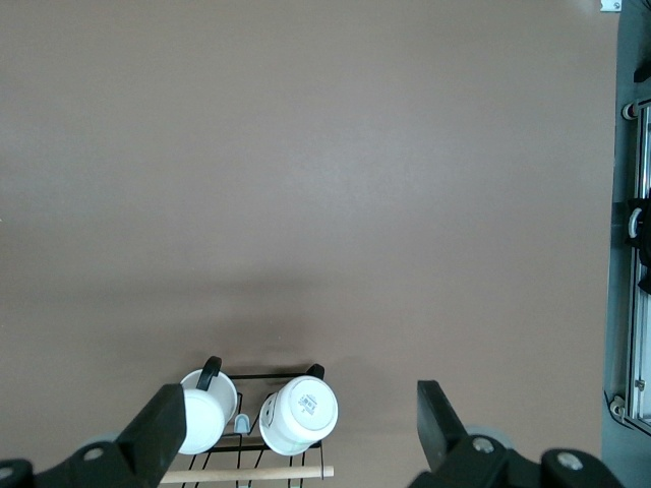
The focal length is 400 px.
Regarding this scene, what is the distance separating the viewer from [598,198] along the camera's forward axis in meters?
0.69

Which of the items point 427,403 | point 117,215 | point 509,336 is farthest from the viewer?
point 509,336

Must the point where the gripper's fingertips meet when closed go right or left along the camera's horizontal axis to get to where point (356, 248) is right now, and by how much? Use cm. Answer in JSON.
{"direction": "right", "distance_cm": 5.9}

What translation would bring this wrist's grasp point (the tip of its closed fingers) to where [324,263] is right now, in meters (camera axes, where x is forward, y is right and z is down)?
(0.503, 0.006, -0.029)

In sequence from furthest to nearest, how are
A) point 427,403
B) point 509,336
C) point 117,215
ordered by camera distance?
1. point 509,336
2. point 117,215
3. point 427,403

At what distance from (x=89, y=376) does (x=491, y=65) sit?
0.85 meters

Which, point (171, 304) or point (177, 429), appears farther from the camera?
point (171, 304)

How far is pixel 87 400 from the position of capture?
2.157 feet

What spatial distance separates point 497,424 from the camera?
0.71 m

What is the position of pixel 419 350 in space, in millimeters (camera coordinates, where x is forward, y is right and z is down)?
(691, 161, 184)

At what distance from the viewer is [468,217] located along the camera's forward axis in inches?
26.58

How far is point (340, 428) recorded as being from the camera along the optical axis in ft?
2.28

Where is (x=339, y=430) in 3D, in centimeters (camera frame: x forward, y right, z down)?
(69.4, 2.0, 32.8)

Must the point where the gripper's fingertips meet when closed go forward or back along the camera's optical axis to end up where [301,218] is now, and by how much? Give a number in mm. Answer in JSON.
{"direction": "forward", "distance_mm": 493}

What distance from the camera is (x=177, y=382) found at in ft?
2.18

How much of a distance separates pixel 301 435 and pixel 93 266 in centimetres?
42.9

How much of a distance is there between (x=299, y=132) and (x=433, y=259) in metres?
0.31

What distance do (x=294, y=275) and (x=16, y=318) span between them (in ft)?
1.51

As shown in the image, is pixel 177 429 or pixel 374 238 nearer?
pixel 177 429

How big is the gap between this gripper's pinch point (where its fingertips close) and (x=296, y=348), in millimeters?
527

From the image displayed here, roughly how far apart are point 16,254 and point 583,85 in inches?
38.74

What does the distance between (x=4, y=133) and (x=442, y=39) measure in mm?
717

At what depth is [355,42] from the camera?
636mm

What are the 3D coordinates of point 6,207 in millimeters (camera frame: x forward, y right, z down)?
(622, -513, -60)

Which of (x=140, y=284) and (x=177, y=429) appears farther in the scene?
(x=140, y=284)

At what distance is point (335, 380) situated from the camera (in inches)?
26.99

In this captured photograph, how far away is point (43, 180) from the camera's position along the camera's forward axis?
622 millimetres
